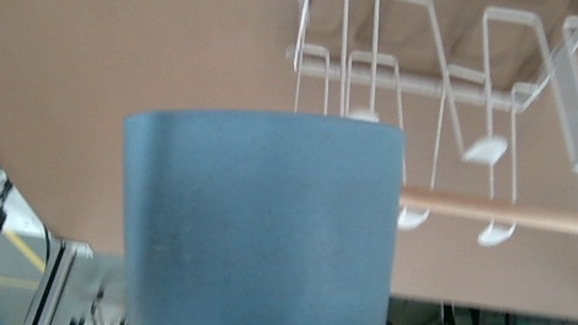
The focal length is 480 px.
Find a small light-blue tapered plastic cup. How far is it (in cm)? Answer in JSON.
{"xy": [261, 284], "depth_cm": 9.8}
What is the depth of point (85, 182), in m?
0.715
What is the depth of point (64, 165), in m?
0.679
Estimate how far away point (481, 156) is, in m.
0.294
